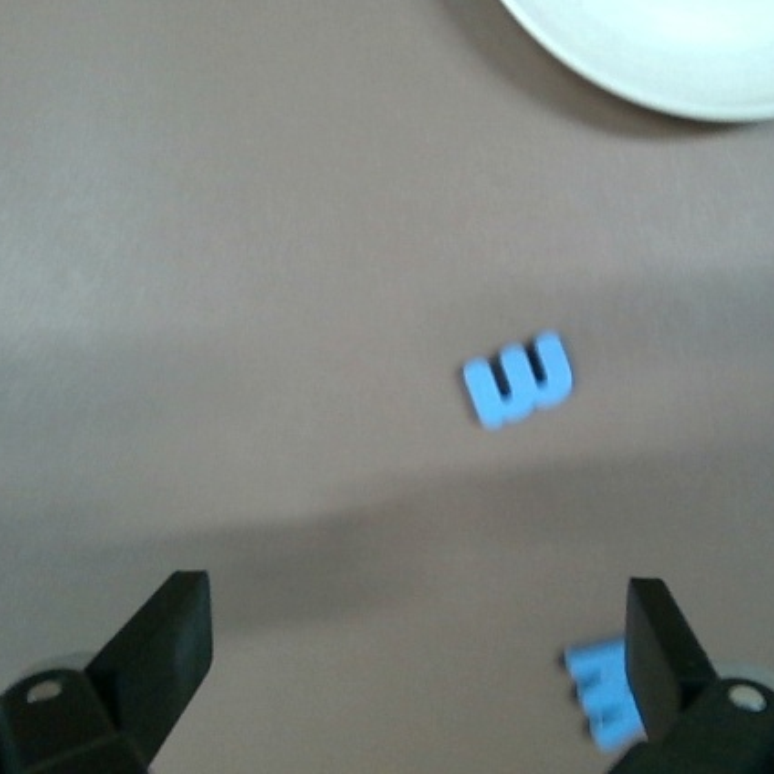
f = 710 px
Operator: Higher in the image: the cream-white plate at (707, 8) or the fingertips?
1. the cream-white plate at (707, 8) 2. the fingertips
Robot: 1
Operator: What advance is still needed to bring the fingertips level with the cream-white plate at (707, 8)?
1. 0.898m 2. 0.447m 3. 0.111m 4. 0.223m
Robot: 3
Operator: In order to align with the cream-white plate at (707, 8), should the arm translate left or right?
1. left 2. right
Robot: 2
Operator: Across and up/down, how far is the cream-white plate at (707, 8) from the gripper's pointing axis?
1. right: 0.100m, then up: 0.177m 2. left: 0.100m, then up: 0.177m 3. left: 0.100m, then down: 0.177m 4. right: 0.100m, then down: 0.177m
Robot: 1
